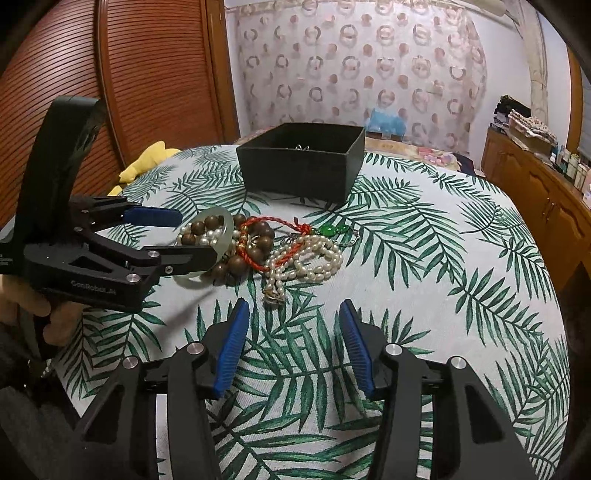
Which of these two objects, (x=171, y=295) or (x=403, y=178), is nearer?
(x=171, y=295)

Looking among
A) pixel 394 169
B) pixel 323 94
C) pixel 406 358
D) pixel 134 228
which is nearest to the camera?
pixel 406 358

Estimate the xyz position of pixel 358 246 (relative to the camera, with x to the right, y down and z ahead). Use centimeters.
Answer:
(5.5, -0.2, 18.8)

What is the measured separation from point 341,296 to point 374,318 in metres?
0.028

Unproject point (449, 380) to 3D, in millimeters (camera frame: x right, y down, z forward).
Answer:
(53, 45, 55)

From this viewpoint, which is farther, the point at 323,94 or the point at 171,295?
the point at 323,94

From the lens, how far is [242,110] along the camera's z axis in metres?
2.087

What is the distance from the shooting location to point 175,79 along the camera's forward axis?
82.6 cm

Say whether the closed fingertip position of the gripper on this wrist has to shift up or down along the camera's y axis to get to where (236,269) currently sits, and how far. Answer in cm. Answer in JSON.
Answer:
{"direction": "up", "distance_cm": 2.1}

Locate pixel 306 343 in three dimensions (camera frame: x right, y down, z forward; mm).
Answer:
(7, 58, 132)

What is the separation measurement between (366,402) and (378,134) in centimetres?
195.9

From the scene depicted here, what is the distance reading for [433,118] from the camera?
1453mm

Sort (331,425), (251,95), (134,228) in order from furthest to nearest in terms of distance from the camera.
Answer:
1. (251,95)
2. (134,228)
3. (331,425)

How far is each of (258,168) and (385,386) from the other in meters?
0.240

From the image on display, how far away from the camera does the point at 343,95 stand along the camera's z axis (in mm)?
1673

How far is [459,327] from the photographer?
0.397 feet

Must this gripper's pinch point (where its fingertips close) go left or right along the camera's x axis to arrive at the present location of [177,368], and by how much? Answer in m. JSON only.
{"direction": "left", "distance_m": 0.041}

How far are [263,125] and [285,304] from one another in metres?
2.425

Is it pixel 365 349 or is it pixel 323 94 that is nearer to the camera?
pixel 365 349

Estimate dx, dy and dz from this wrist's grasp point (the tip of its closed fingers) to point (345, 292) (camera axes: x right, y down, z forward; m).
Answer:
(0.035, -0.006, 0.028)

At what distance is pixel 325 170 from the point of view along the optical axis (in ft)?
0.703

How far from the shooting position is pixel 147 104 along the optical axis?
751 millimetres

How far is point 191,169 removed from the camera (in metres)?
0.362

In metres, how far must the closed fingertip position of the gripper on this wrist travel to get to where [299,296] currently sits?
0.029

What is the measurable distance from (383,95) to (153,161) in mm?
1875

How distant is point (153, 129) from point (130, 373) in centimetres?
119.0

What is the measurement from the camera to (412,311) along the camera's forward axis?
0.138 metres
